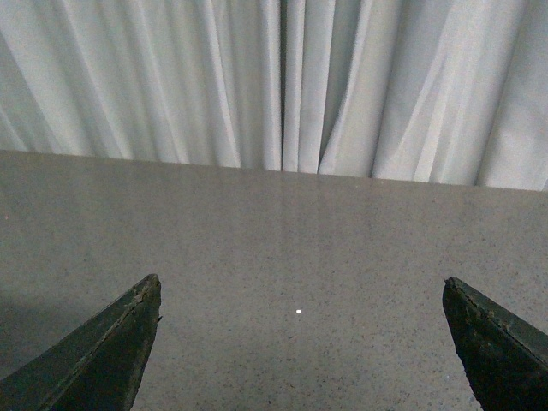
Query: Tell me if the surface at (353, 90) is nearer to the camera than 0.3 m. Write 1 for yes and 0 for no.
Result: 0
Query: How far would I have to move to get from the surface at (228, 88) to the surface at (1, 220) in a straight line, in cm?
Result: around 44.5 cm
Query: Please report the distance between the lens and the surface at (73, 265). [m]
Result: around 0.463 m
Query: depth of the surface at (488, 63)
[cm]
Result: around 51.1 cm
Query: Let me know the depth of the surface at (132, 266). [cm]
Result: around 45.6 cm
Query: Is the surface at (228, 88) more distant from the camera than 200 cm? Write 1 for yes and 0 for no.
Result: 0
